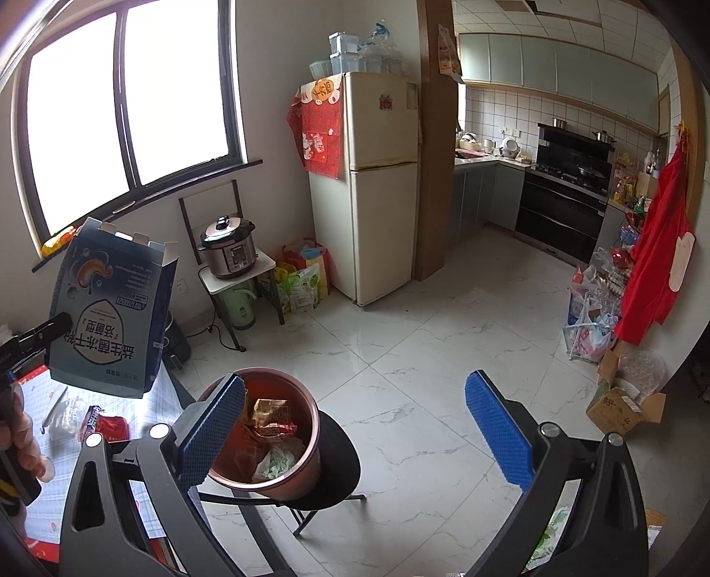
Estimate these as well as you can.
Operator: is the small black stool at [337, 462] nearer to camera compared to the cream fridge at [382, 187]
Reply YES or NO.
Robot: YES
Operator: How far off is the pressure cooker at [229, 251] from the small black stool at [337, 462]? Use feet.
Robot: 3.4
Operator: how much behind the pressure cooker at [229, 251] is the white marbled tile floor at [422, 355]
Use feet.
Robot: 0.7
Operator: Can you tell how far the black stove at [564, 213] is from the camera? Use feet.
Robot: 6.4
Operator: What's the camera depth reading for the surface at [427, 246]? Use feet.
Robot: 6.0
